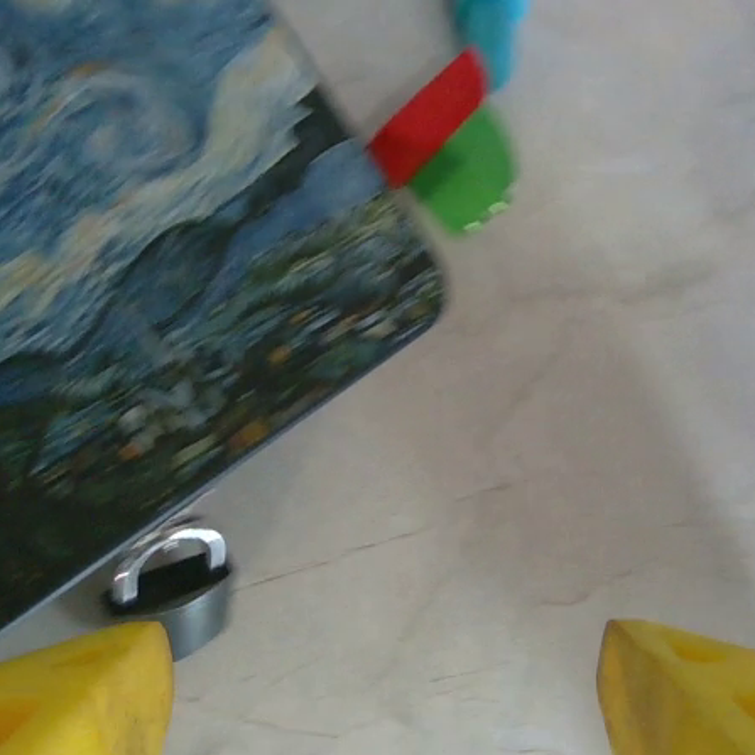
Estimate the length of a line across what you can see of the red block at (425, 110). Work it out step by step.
True span ≈ 1.9 cm
Edges: (412, 97), (450, 136)
Span in the image = √((450 − 412)² + (136 − 97)²) = 54 px
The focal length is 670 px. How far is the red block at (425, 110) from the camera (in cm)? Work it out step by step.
Distance from the camera = focal length × true span ÷ span in the image = 670 × 1.9 ÷ 54 = 23.6 cm
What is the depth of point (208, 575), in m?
0.165
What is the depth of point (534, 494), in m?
0.258
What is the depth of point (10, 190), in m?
0.119
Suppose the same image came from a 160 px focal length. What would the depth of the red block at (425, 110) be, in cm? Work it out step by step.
Distance from the camera = focal length × true span ÷ span in the image = 160 × 1.9 ÷ 54 = 5.6 cm
